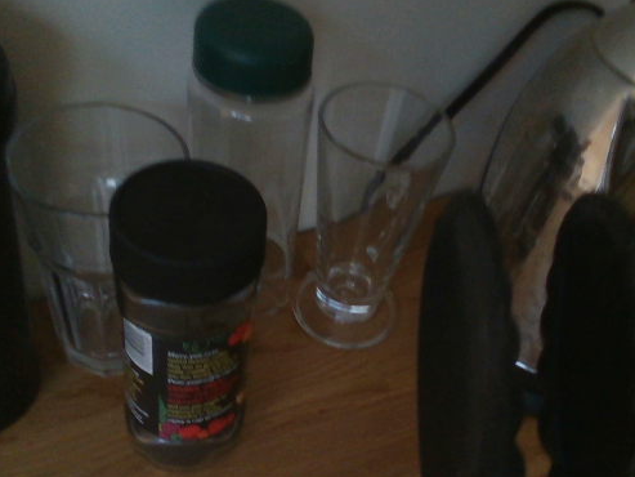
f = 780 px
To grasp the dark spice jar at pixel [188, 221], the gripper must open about 6 cm.
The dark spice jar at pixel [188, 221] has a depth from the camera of 33 cm.
